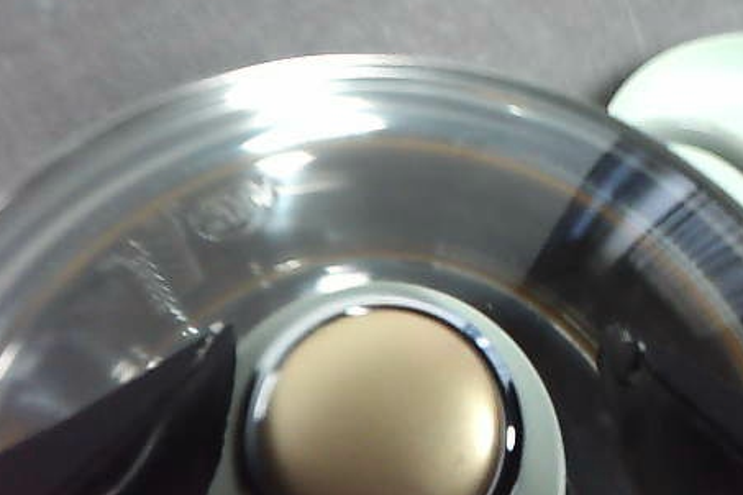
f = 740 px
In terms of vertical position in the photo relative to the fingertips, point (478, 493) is further down.
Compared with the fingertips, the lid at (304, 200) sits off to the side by 4 cm to the left.
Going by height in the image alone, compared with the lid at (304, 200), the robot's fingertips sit lower.
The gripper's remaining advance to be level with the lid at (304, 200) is 10 cm.
